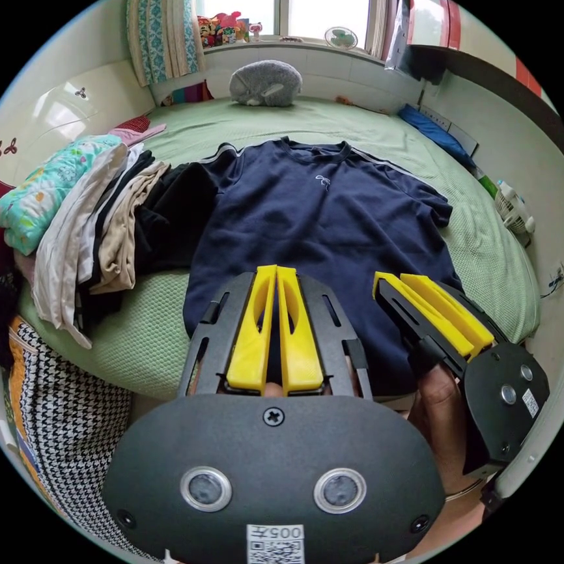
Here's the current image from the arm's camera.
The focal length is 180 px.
For my depth test, please say which of the spot at pixel x=144, y=206 and the spot at pixel x=275, y=141 is the farther object. Answer in JSON. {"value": "spot at pixel x=275, y=141"}
Find the depth of the spot at pixel x=127, y=195. Measure in m. Answer in JSON. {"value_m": 0.278}
For this photo, is the spot at pixel x=355, y=125 or the spot at pixel x=360, y=210 closer to the camera? Answer in JSON. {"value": "spot at pixel x=360, y=210"}
How far back from the lens is the spot at pixel x=139, y=411, in m? Answer in JSON. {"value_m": 0.597}
The spot at pixel x=355, y=125 is how far from the spot at pixel x=360, y=210, in m? Answer in JSON. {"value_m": 0.889}
Could you estimate how far the spot at pixel x=127, y=220 is from the camera, in m? Answer in JSON. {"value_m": 0.269}
